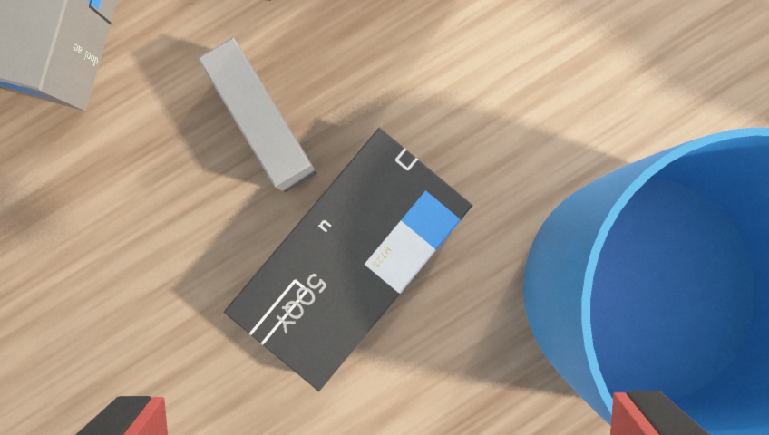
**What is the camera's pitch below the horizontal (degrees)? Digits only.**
87

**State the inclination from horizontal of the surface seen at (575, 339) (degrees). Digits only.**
89

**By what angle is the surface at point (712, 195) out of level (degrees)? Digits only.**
83

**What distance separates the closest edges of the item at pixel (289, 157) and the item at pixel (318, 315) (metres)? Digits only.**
0.011

